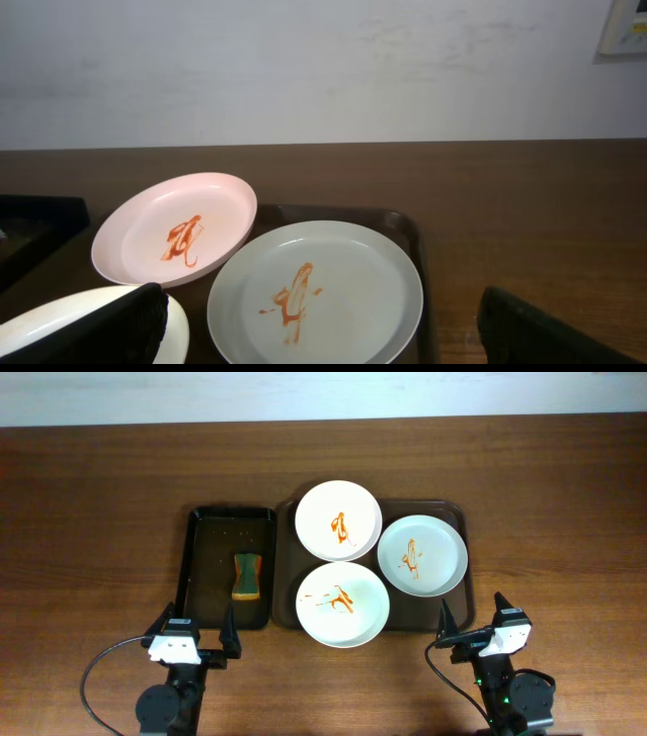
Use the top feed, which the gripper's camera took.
Are my finger tips less than 80 centimeters off from the back plate at (174, 240)? True or false?
=> True
Could you estimate how far the mint plate at (316, 293) is from the fingertips of the gripper? (Unit: cm)
=> 22.8
